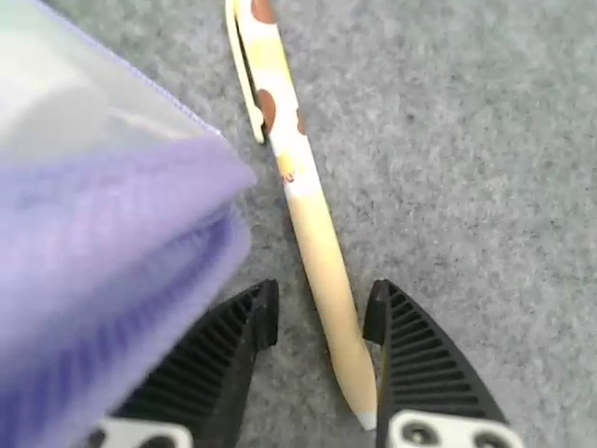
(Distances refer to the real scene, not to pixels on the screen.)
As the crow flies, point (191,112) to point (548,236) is 0.131 metres.
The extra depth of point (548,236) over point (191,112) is 0.038 metres.
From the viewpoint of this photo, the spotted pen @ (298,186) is 0.118 metres away.
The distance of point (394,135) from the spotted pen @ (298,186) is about 0.041 metres.
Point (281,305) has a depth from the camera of 0.120 metres.
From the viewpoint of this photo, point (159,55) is 0.115 metres away.
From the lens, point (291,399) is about 0.118 metres away.
